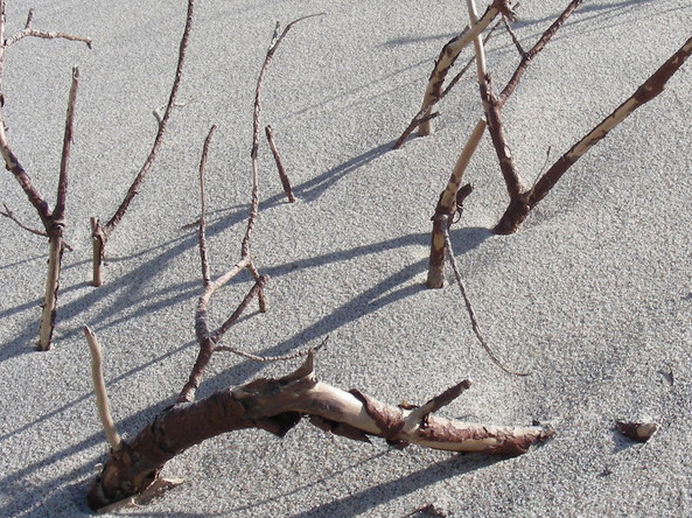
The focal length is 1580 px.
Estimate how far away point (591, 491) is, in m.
1.141
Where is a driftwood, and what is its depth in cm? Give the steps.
Position in the image: (284, 417)
Edges: (112, 448), (550, 431)
Apparent size = √((550 − 112)² + (448 − 431)²) = 438 px
Actual size ≈ 30.8 cm
Distance from the camera = focal length × actual size ÷ apparent size = 1580 × 30.8 ÷ 438 = 111.1 cm
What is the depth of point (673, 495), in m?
1.132
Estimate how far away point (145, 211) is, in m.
1.521
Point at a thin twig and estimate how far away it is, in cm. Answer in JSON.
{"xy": [172, 99], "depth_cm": 128.8}
